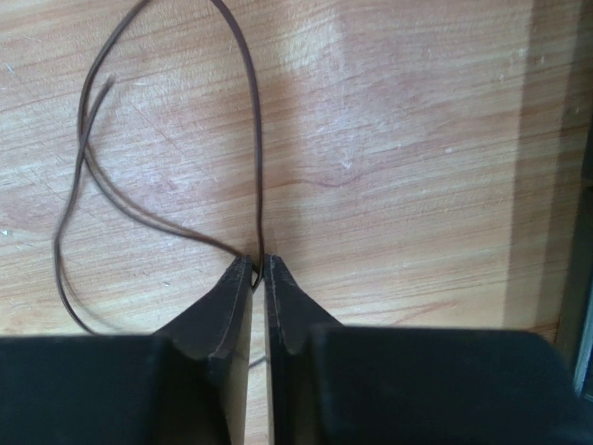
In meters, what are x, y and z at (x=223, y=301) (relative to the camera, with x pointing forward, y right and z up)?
(0.097, -0.018, -0.020)

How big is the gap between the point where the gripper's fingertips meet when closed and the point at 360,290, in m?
0.043

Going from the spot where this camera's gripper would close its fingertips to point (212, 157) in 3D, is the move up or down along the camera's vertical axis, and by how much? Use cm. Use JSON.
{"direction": "up", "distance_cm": 3.8}

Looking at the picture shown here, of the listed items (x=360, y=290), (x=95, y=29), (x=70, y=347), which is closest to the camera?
(x=70, y=347)

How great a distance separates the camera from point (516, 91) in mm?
131

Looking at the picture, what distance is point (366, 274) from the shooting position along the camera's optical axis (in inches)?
6.16

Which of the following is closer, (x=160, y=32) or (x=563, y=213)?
(x=160, y=32)

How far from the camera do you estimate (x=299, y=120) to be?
129mm

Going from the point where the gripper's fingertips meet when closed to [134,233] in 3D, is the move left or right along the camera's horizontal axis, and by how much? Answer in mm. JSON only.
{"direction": "left", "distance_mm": 44}

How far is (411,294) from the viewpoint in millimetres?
162

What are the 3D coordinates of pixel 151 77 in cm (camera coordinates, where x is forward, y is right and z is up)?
(11.9, -4.5, 4.5)

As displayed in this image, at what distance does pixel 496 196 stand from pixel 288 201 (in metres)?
0.073

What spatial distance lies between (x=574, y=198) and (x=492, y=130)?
42 mm

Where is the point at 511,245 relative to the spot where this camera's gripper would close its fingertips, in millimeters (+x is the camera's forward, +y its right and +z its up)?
(7, 95, 8)

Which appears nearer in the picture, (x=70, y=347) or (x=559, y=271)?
(x=70, y=347)

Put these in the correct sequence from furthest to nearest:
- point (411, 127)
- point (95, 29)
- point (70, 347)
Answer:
point (411, 127), point (95, 29), point (70, 347)

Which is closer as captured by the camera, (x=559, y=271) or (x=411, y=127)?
(x=411, y=127)

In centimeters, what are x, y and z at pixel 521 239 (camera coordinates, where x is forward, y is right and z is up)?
(15.5, 8.2, -0.6)

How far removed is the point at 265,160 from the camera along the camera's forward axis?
134 millimetres

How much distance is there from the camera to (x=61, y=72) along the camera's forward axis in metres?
0.116

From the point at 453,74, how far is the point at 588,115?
48mm

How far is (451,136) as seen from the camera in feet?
0.445

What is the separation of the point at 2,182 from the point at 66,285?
0.045 metres

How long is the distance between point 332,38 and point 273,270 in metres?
0.072

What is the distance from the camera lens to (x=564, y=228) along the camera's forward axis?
0.506 feet

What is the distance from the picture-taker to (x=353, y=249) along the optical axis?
15.1cm

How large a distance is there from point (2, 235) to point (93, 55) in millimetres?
76
